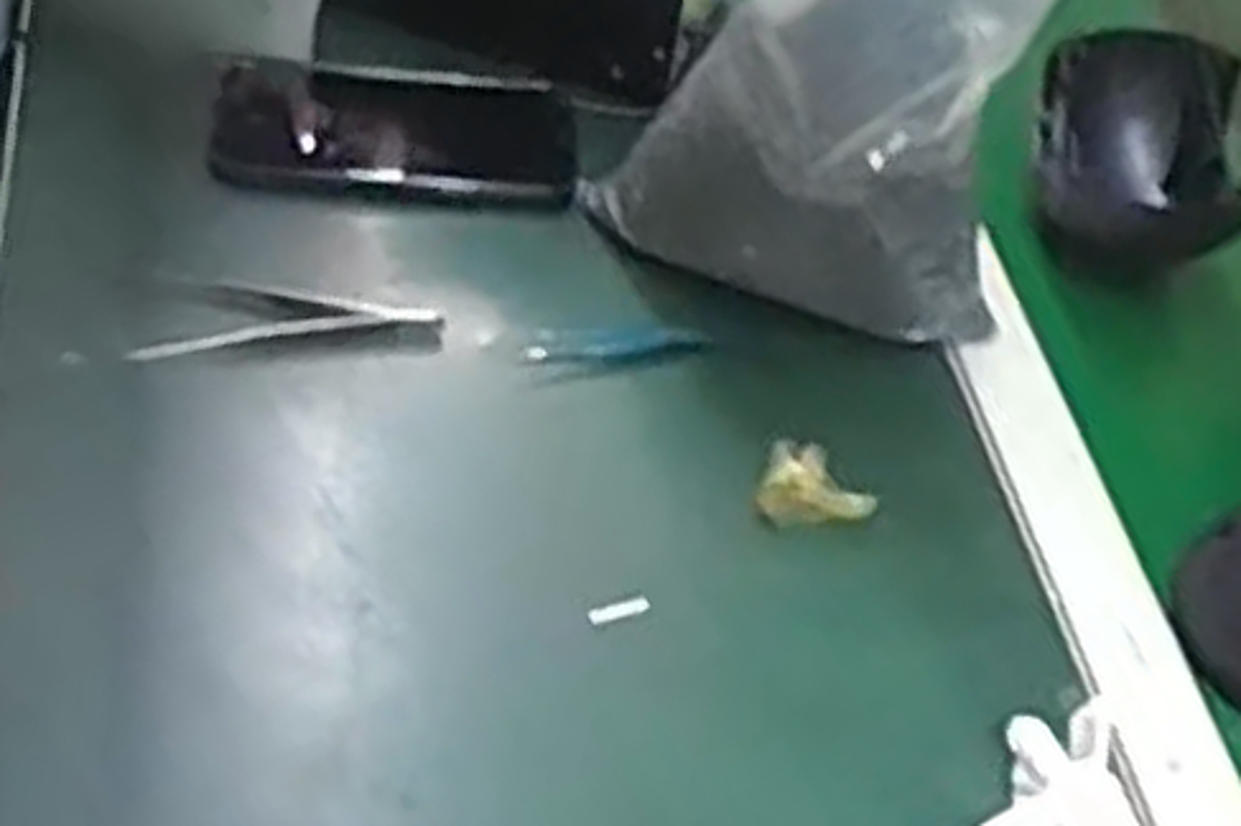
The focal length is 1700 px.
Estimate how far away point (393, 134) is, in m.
0.770
